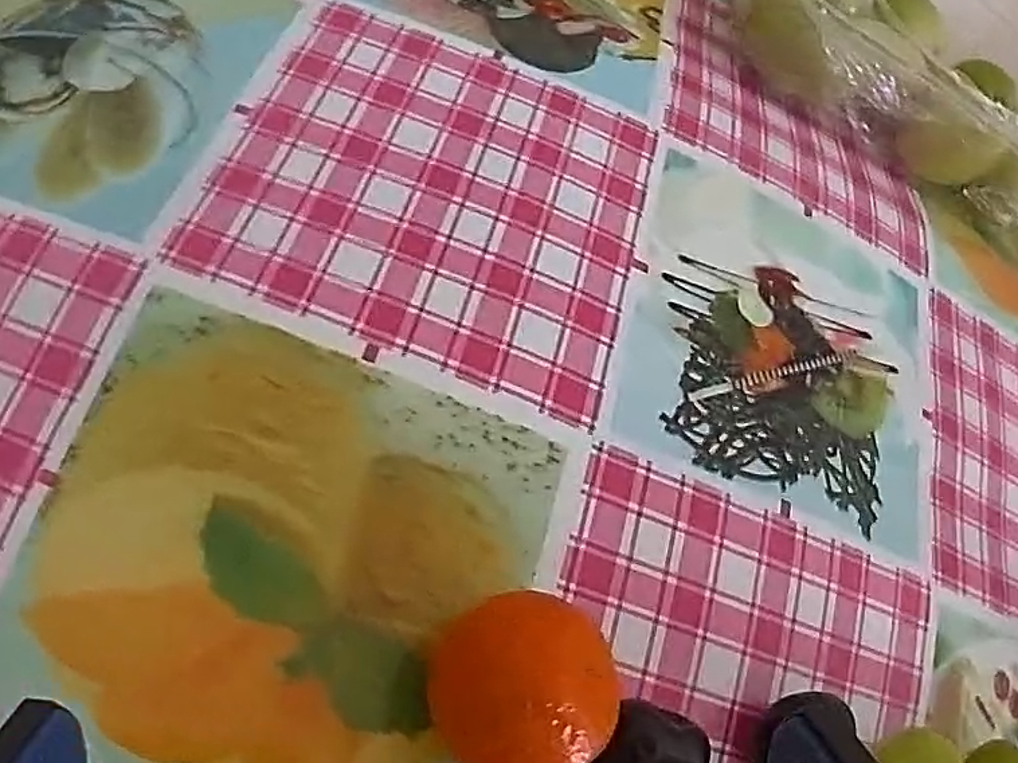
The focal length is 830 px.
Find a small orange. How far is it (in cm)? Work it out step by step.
Pixel: (521, 673)
Opposite edges: (443, 738), (606, 643)
Size in the image = sqrt((606 - 443)^2 + (738 - 643)^2) = 189 px
Physical size ≈ 3.8 cm
Depth = focal length * physical size / size in the image = 830 * 3.8 / 189 = 16.7 cm
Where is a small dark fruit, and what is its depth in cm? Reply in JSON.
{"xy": [656, 759], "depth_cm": 16.5}
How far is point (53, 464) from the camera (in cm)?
17.9
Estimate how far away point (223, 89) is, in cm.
23.1
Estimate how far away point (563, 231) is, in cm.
23.8
